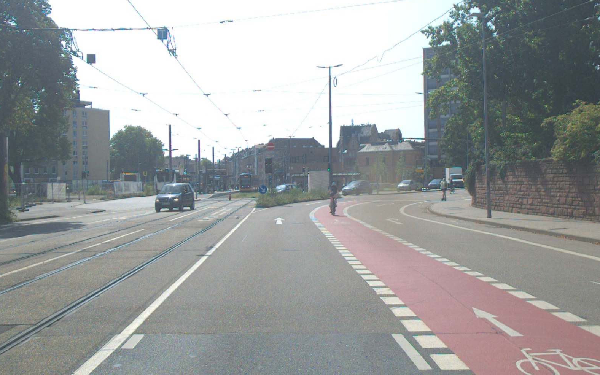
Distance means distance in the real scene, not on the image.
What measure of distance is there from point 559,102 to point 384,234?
15.8 metres

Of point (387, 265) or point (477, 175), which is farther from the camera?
point (477, 175)

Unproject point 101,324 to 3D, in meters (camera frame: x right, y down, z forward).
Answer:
(-2.17, 1.43, 6.81)

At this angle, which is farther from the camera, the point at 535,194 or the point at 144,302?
the point at 535,194

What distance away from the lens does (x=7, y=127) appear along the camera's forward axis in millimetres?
32117

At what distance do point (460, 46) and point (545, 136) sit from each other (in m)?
6.07

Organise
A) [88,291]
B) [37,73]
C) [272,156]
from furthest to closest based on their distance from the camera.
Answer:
[272,156] > [37,73] > [88,291]

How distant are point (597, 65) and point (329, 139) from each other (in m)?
32.7

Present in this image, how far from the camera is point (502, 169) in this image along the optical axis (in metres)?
31.0

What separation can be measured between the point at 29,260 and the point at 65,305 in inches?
232

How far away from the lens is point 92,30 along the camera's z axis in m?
19.3

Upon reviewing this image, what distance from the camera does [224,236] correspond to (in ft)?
61.1

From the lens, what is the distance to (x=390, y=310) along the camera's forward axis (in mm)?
7468

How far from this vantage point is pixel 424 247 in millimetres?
15224

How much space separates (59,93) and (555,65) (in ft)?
77.1

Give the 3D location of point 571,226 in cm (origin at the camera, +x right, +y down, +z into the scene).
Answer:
(897, 125, 2010)

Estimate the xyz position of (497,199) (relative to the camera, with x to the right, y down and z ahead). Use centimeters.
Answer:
(1044, 59, 3231)

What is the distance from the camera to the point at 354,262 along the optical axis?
40.1 feet

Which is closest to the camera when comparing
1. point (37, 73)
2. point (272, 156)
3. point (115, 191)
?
point (37, 73)

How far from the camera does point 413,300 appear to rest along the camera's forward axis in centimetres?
806

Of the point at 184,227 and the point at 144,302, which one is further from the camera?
the point at 184,227

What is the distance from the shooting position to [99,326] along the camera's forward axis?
6717 mm

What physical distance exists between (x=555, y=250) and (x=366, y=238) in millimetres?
5255
